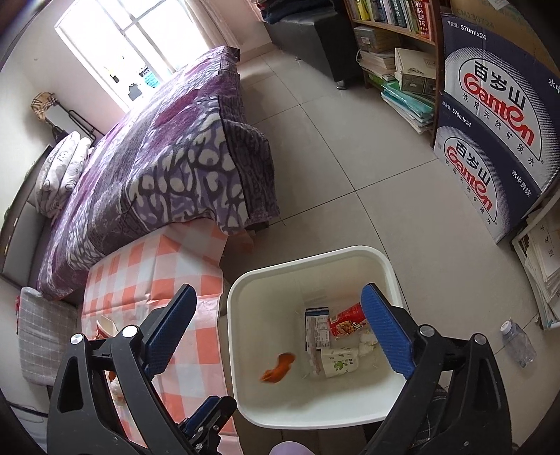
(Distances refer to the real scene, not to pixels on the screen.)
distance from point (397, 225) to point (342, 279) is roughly 12.1 in
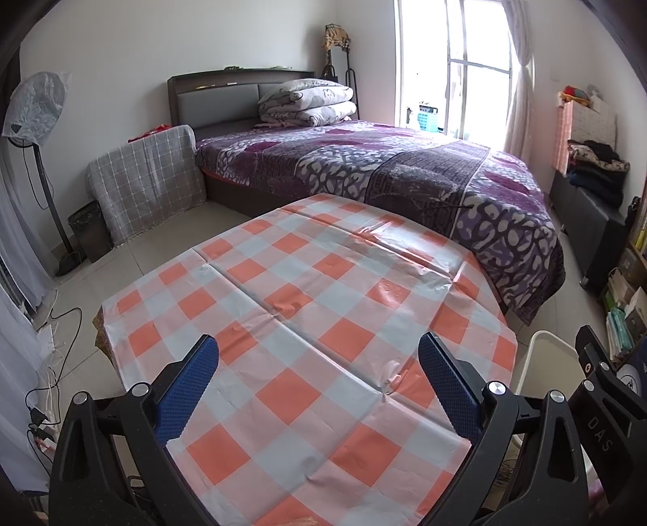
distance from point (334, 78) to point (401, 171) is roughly 84.3 in
